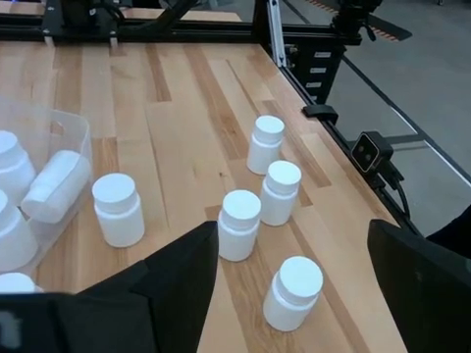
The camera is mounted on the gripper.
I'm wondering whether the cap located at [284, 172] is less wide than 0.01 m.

no

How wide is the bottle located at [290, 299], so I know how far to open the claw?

0.038 m

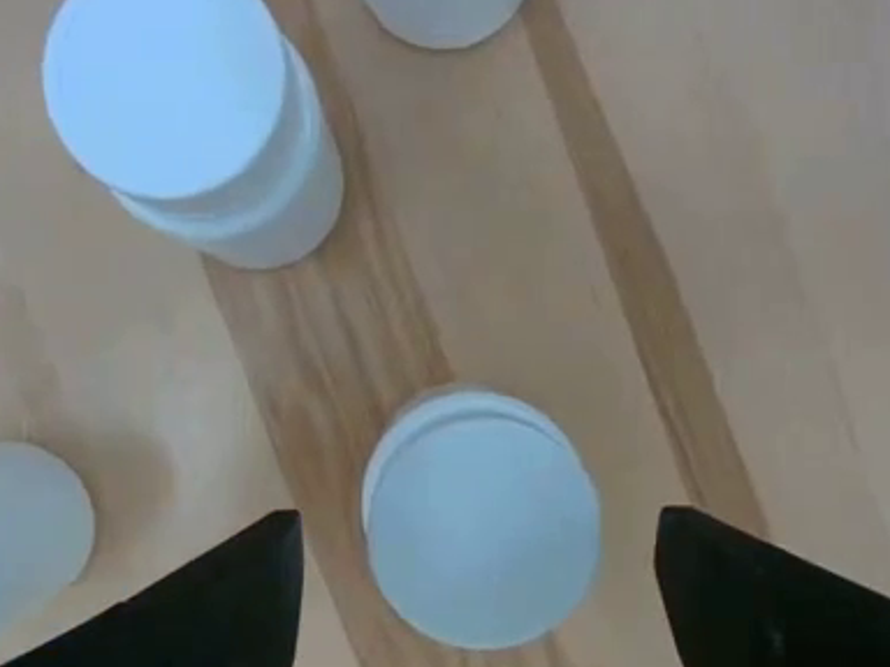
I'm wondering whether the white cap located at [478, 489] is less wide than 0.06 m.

yes

